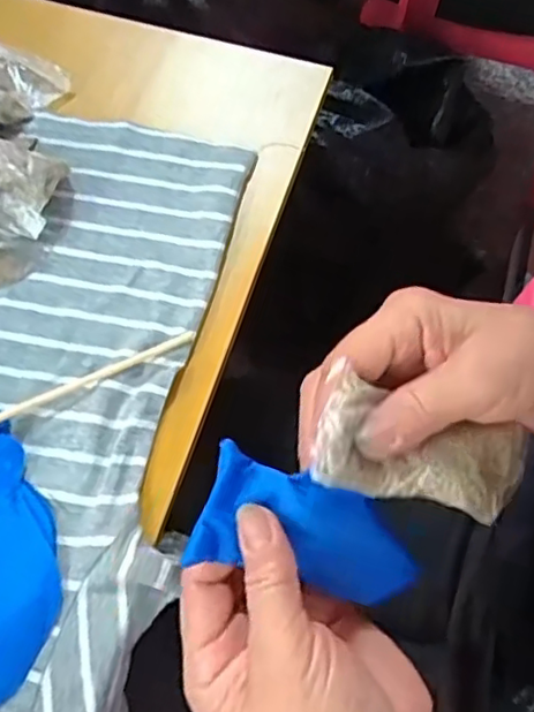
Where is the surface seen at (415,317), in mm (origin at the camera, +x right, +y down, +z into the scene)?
(65, -18, 296)

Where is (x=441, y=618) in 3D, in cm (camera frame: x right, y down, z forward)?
(11.4, 16.8, 46.9)

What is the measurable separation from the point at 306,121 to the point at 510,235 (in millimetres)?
664

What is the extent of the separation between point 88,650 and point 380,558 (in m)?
0.147

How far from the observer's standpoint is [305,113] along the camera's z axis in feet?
1.484

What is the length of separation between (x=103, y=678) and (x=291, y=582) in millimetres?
122

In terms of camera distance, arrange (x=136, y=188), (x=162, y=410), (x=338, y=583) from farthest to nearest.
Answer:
(x=136, y=188) → (x=162, y=410) → (x=338, y=583)

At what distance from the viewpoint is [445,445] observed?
294mm

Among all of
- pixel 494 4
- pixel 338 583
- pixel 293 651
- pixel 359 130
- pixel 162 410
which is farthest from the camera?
pixel 494 4

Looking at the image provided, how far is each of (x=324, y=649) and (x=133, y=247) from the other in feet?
0.842

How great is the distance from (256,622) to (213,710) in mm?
38

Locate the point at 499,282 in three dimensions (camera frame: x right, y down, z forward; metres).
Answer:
(0.360, -0.115, 1.041)

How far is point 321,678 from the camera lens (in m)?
0.264

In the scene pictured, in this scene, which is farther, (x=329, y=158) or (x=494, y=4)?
(x=494, y=4)

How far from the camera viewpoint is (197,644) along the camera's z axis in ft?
0.962

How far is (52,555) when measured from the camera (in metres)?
0.361

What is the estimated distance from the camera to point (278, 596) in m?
0.278

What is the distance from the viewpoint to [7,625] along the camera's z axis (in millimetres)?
349

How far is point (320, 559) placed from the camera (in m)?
0.301

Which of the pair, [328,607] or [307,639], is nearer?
[307,639]

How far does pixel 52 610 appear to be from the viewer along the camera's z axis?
0.352m

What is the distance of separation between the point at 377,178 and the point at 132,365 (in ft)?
1.270
